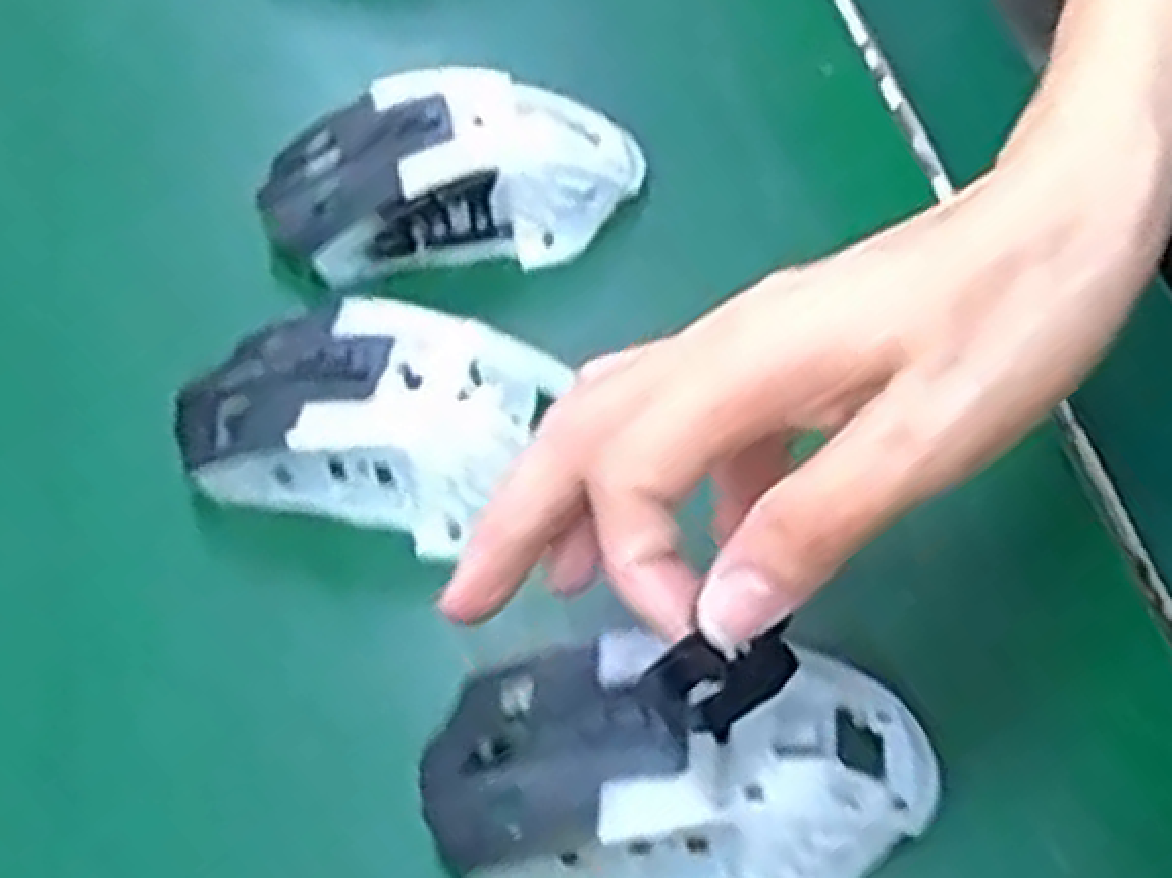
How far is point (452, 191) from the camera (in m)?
0.43
